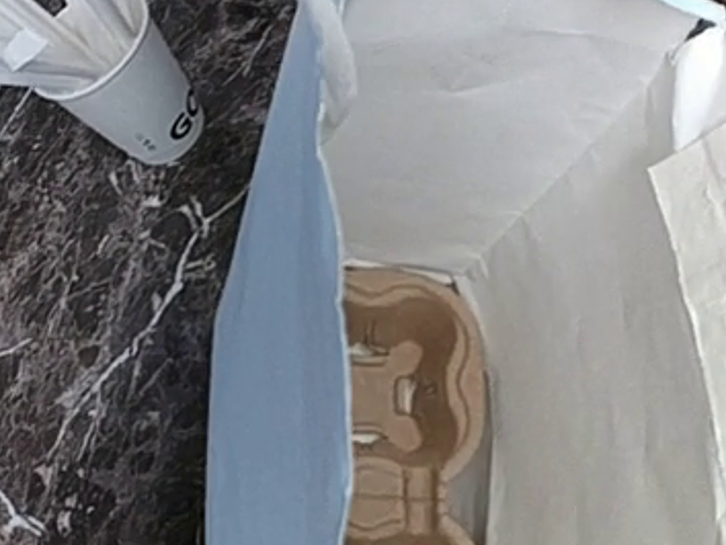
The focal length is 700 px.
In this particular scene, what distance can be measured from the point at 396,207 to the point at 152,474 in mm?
230

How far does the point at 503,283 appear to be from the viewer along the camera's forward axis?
1.002 feet

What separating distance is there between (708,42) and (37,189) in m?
0.48

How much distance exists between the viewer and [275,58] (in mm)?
484

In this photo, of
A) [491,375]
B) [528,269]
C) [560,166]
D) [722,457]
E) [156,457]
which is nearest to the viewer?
[722,457]

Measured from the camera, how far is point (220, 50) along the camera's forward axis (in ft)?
1.66

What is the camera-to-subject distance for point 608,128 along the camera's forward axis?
0.21m

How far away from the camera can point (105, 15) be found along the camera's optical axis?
0.40 meters

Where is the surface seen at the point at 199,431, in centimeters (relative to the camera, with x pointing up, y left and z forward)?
(-9.4, 9.5, 40.0)

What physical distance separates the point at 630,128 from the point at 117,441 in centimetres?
34.5

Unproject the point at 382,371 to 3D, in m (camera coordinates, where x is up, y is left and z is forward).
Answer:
(-0.050, -0.010, 0.355)

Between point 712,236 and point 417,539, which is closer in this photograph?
point 712,236

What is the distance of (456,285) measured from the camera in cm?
33.9

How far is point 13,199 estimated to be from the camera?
509 millimetres

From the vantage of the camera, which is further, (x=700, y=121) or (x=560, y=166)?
(x=560, y=166)

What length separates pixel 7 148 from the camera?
1.749 feet

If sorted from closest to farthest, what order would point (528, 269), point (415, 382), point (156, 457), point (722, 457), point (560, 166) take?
point (722, 457) → point (560, 166) → point (528, 269) → point (415, 382) → point (156, 457)

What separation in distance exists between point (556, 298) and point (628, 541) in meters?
0.10

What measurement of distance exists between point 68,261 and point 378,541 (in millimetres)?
303

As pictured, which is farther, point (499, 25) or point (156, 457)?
point (156, 457)

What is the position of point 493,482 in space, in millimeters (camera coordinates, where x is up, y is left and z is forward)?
(-98, -61, 317)

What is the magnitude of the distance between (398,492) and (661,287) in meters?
0.17

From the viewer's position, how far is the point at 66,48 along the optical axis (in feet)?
1.25
